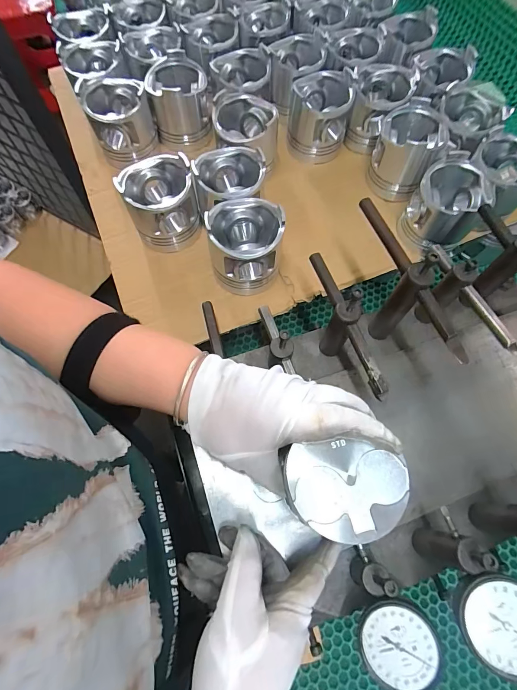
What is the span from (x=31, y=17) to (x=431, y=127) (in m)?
2.022

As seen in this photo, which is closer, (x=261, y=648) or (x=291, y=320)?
(x=261, y=648)

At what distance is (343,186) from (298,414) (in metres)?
0.384

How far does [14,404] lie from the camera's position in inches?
5.50

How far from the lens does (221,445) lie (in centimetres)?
24.6

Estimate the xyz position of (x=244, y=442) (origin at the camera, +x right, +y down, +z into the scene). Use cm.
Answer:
(-1.0, 7.0, 24.3)

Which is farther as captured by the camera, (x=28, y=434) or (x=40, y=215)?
(x=40, y=215)

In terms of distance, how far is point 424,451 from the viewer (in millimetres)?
330

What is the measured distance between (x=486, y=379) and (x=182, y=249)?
388mm

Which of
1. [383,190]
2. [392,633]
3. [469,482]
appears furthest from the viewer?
[383,190]

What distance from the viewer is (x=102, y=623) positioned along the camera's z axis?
0.137 metres

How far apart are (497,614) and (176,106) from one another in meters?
0.613

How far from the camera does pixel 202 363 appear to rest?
264 millimetres

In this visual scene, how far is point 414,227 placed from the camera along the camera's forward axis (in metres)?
0.430

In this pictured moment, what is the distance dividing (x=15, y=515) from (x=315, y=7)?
0.782 meters

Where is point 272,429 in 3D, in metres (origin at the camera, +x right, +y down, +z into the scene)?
(0.010, 0.059, 0.238)

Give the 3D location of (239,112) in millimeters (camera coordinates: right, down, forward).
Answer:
(-27, -328, 479)

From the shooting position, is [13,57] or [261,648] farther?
[13,57]

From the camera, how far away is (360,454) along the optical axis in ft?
0.779

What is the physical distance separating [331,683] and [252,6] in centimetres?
94.5

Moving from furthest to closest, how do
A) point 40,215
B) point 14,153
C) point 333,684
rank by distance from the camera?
1. point 40,215
2. point 14,153
3. point 333,684

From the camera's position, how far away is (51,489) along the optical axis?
13.8cm

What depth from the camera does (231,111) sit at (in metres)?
0.475
